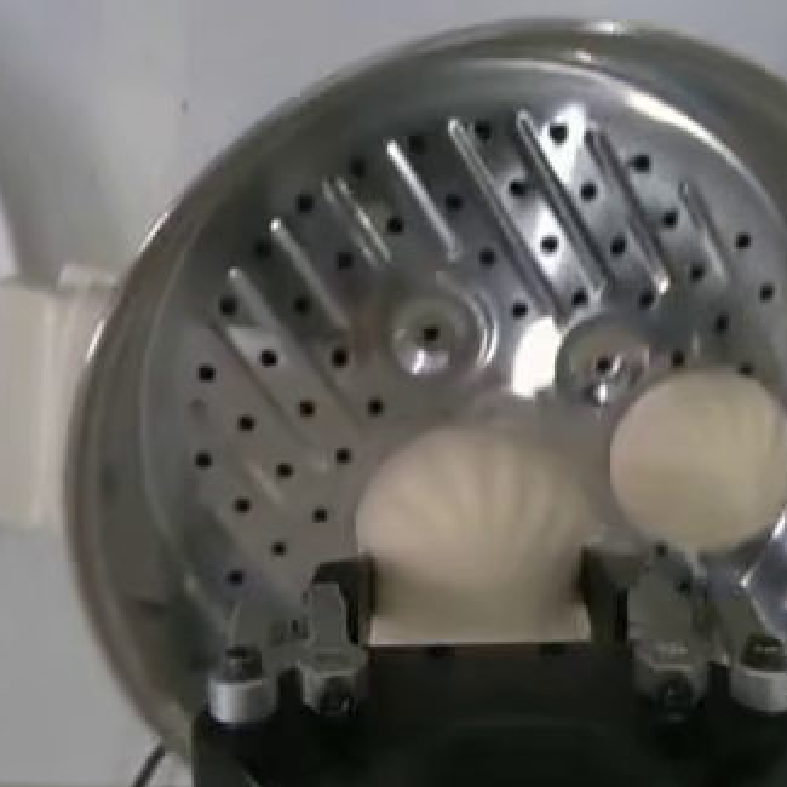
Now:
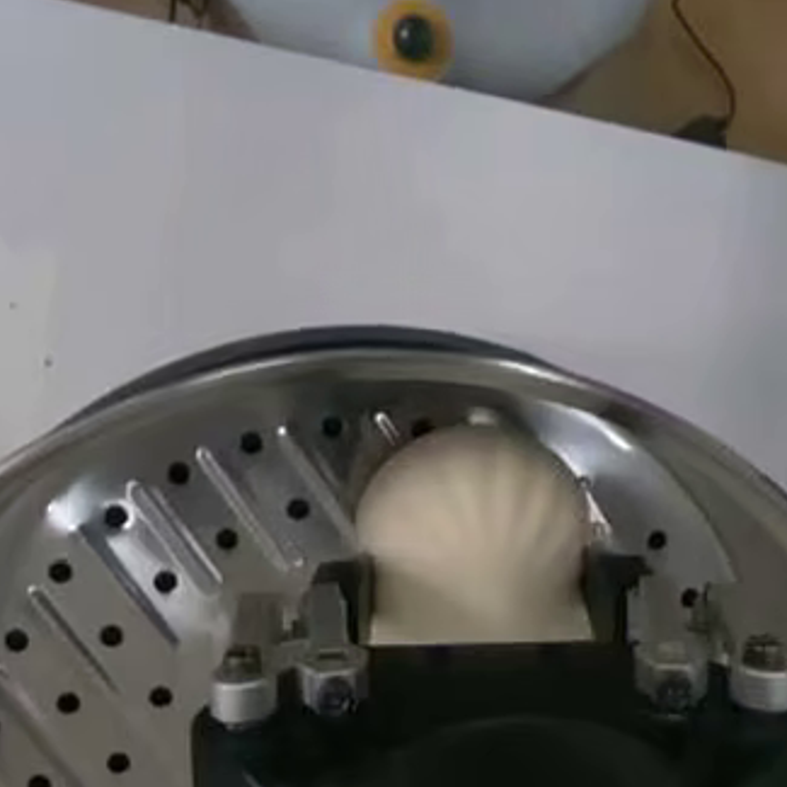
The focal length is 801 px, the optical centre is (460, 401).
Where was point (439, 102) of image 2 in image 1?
out of view
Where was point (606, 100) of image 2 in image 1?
out of view
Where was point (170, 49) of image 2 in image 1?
out of view
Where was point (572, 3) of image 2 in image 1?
out of view
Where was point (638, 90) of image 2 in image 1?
out of view
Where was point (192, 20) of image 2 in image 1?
out of view
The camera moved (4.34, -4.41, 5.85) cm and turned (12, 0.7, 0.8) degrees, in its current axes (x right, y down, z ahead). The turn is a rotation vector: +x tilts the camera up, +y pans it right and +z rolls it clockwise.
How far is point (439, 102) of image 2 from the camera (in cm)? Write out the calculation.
Same point in image 1: out of view, so can't triangulate
Depth by eye ≈ 38.6 cm
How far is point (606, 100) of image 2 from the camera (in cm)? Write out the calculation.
Same point in image 1: out of view, so can't triangulate
Depth by eye ≈ 111.4 cm
